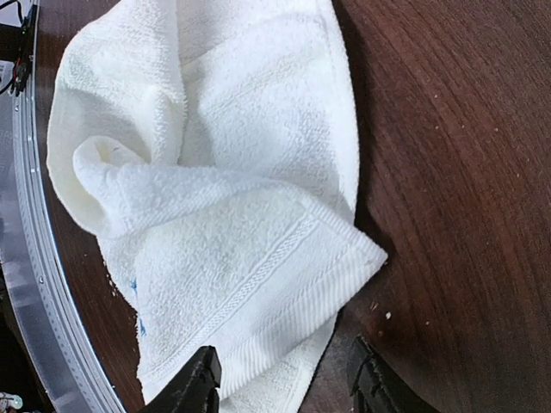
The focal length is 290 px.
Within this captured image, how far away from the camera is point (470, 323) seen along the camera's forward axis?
8.2cm

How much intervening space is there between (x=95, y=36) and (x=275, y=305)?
0.153m

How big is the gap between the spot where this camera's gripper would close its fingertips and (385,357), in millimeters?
40

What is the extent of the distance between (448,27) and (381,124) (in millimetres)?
45

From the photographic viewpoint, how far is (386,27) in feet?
0.289

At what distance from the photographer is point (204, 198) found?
0.319ft

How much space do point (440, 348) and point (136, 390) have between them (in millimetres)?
231

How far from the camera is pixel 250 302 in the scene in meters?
0.105

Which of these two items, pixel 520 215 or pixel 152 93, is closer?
pixel 520 215

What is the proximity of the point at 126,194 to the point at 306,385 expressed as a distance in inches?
4.22

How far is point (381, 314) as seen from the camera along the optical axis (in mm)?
98

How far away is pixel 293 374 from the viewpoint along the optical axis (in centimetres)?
11.3

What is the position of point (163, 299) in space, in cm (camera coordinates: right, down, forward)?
(-5.1, 4.2, 11.7)

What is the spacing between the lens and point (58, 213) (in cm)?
23.1

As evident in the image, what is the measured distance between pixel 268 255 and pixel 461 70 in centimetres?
9.4

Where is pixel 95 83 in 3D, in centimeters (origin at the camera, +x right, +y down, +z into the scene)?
(-9.7, -6.5, 12.4)

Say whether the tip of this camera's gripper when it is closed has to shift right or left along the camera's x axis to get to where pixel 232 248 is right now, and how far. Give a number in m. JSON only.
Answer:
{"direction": "left", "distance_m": 0.019}

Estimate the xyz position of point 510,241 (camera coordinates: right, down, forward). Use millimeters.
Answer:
(76, 12, 75)

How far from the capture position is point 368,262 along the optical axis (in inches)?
3.56

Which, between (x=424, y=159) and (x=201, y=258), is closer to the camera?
(x=424, y=159)

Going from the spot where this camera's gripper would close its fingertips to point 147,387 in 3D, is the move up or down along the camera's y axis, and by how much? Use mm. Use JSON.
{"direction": "down", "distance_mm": 43}

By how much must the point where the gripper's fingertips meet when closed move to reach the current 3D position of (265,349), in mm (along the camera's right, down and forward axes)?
(-7, 1, 11)

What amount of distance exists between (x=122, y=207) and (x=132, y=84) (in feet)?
0.224

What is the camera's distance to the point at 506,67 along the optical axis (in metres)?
0.070

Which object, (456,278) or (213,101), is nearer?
(456,278)
